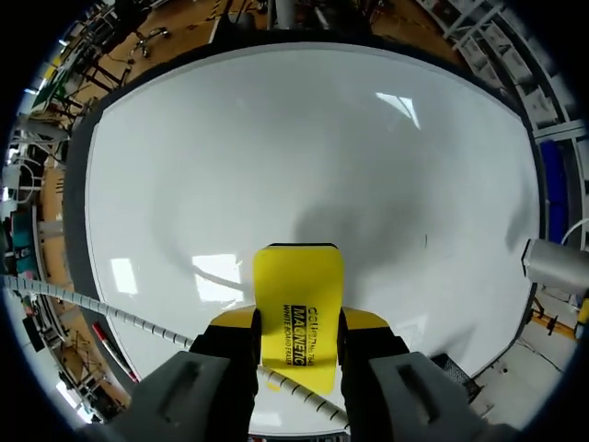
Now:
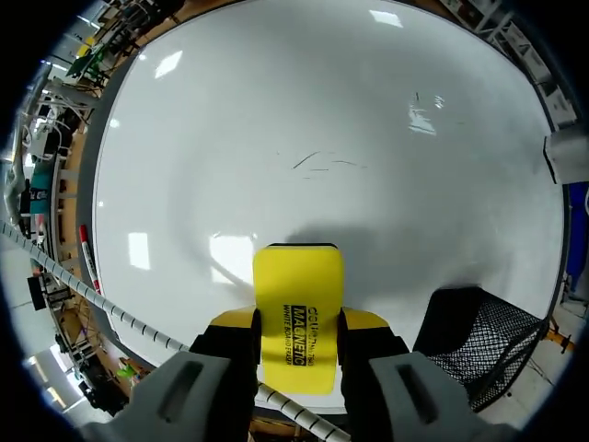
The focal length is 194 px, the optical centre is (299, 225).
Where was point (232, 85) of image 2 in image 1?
[243, 248]
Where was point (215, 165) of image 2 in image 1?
hidden
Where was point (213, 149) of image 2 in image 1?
hidden
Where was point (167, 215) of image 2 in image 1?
hidden
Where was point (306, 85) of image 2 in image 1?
hidden
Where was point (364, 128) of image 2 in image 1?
[375, 294]
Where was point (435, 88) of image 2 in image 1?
[442, 222]
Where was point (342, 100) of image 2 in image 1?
[360, 271]
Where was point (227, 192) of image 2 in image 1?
hidden
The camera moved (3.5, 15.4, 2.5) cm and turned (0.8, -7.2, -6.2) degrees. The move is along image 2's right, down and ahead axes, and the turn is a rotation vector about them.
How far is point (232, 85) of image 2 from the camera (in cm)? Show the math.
Match in image 1: (243, 248)
Lens distortion: too large to triangulate
Depth by eye ≈ 14.5 cm
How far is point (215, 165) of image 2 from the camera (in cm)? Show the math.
Match in image 1: hidden, so can't triangulate
Depth by eye ≈ 14.9 cm
